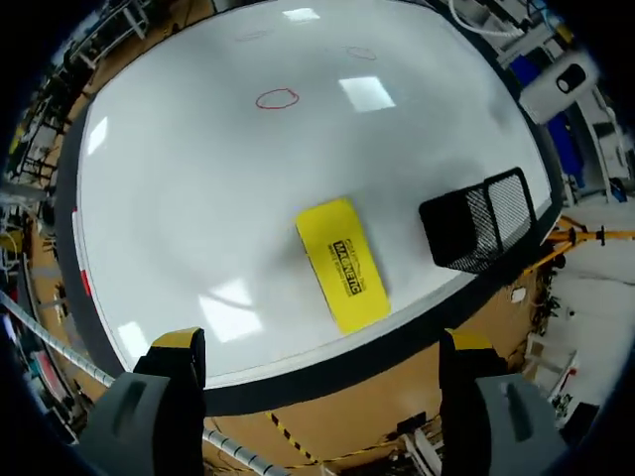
the yellow eraser at (329, 227) width estimate - 48 millimetres
nearer to lens (the basket at (499, 215) / the yellow eraser at (329, 227)) - the yellow eraser
